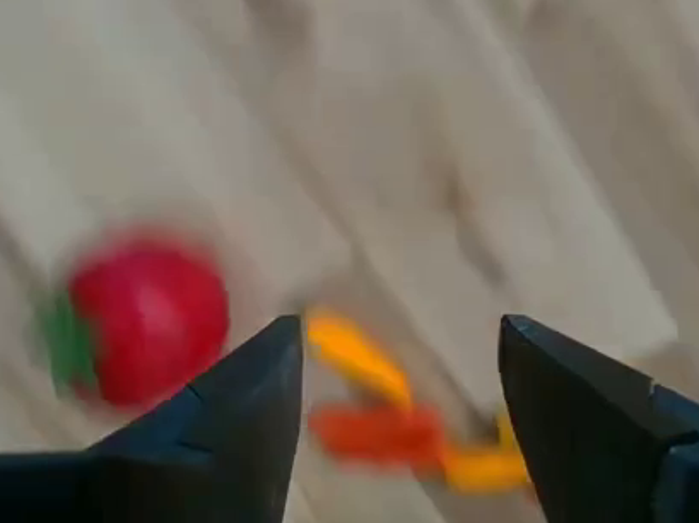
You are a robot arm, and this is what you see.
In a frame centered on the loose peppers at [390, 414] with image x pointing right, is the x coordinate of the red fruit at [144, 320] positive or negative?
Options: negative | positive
negative

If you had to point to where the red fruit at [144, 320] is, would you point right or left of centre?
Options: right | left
left

